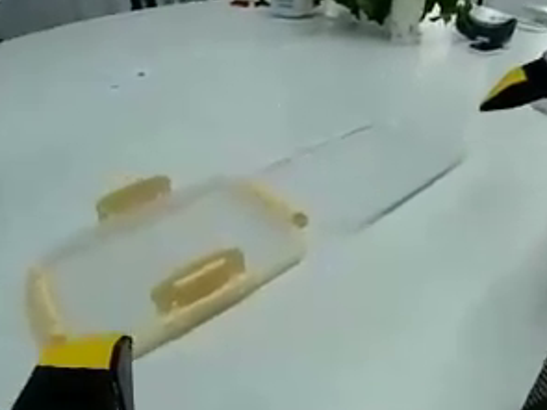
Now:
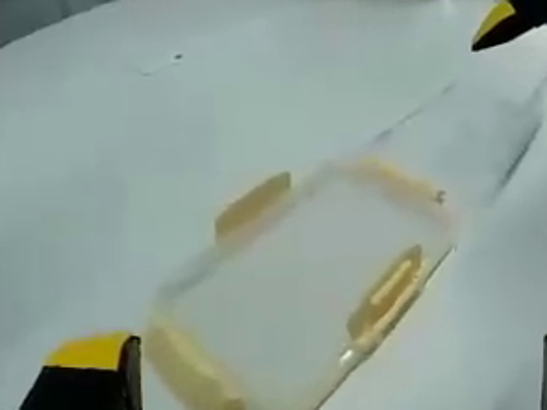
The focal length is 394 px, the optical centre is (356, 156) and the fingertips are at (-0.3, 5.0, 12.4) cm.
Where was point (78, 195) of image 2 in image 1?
[24, 175]
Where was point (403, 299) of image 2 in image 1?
[221, 295]
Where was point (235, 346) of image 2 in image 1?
[83, 302]
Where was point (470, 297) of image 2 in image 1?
[298, 308]
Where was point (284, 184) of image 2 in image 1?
[163, 186]
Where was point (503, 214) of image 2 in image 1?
[361, 242]
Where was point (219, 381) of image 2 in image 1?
[56, 321]
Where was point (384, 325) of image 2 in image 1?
[196, 311]
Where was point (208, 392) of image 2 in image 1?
[47, 327]
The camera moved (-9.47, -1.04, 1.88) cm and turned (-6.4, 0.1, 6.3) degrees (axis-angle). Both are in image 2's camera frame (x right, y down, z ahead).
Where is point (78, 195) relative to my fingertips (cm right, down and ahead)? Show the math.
Match in image 1: (24, 175)
Lens distortion: too large to triangulate
Depth by eye: about 25.9 cm
Right of the camera: about -22.4 cm
Down from the camera: about 3.1 cm
From the fingertips = (right, down, depth) - fingertips = (-22.4, 3.1, 25.9) - (-0.3, 5.0, 12.4) = (-22.1, -1.9, 13.5) cm
Between the fingers? no
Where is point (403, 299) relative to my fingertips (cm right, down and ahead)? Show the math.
Match in image 1: (221, 295)
Lens distortion: too large to triangulate
Depth by eye: about 19.1 cm
Right of the camera: about 2.4 cm
Down from the camera: about 7.3 cm
From the fingertips = (right, down, depth) - fingertips = (2.4, 7.3, 19.1) - (-0.3, 5.0, 12.4) = (2.7, 2.3, 6.7) cm
Between the fingers? no
